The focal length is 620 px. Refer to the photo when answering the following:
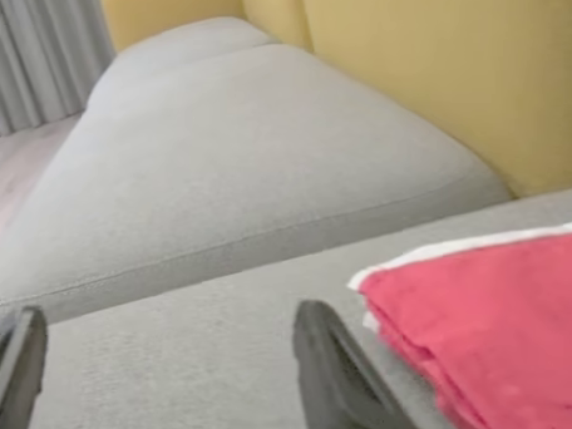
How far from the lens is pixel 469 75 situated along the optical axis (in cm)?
69.7

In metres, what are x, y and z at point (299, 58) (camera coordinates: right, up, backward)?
(0.020, 0.301, -1.260)

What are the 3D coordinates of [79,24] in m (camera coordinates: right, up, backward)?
(-1.157, 1.076, -3.436)

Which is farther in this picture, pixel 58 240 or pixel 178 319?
pixel 58 240

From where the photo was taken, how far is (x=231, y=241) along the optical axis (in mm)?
575

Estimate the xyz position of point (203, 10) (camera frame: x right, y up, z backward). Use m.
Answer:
(-0.352, 0.855, -2.669)

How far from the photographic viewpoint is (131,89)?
1.386 m

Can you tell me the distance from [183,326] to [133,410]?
0.084m

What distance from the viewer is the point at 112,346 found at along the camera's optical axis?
35.5cm

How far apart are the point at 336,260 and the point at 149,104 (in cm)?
77.4

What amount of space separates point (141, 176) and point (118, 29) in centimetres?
218.8

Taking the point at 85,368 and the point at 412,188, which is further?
the point at 412,188

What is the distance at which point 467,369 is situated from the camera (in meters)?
0.231

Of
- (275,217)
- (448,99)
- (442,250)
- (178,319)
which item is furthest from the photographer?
(448,99)

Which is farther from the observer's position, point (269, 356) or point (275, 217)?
point (275, 217)

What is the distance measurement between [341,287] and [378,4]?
694 mm

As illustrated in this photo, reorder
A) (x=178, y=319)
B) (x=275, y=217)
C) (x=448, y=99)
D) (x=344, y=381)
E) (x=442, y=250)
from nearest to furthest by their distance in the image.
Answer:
(x=344, y=381) < (x=442, y=250) < (x=178, y=319) < (x=275, y=217) < (x=448, y=99)

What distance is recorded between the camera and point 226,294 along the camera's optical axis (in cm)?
40.1

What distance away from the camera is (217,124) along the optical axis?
0.859 metres

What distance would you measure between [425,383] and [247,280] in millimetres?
170

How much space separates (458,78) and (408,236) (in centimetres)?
33.3

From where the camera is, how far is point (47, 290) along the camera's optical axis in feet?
1.848

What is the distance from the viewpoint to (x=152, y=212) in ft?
2.044
